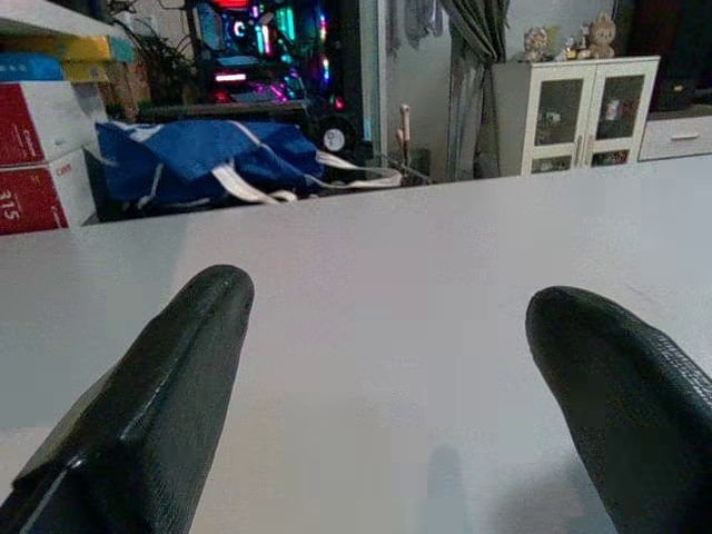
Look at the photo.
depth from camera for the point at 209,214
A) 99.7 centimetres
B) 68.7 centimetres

B

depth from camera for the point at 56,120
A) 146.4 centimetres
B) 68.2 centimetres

B

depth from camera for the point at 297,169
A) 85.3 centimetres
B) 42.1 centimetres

A

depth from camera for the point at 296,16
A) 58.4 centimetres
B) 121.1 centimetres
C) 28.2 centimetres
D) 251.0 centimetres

B

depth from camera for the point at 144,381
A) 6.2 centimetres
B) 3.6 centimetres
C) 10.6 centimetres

A

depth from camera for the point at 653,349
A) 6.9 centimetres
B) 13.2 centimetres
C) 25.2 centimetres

A

